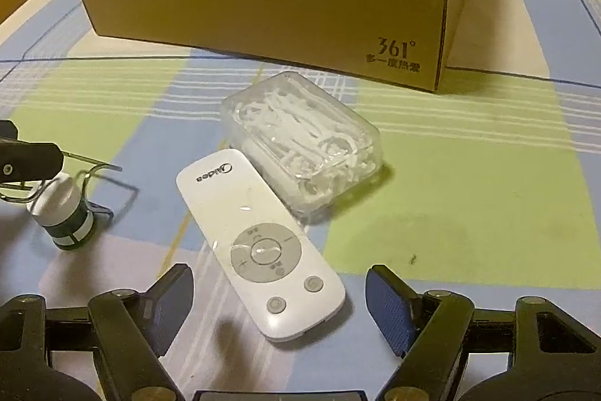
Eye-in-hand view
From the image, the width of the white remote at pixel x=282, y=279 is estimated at 3.9 centimetres.
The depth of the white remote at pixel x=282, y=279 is 18.0 centimetres.
